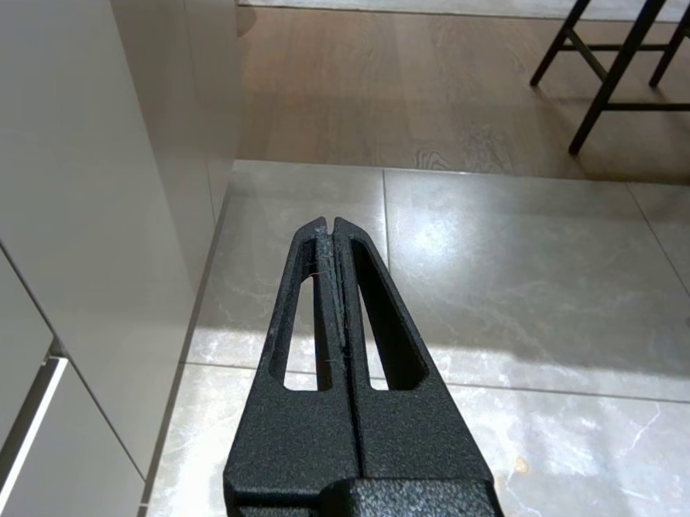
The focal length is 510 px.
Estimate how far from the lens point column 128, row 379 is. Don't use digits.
Fifty-five centimetres.
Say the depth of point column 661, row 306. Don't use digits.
One hundred nine centimetres.
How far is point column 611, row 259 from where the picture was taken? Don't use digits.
One hundred seventeen centimetres.
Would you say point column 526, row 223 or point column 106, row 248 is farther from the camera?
Point column 526, row 223.
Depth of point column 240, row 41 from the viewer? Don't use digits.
One hundred eighty-two centimetres.
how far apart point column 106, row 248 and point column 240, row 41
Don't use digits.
One hundred fifty-seven centimetres.
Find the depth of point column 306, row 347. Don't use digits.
Ninety-three centimetres.
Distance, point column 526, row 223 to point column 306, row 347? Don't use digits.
Sixty-three centimetres.
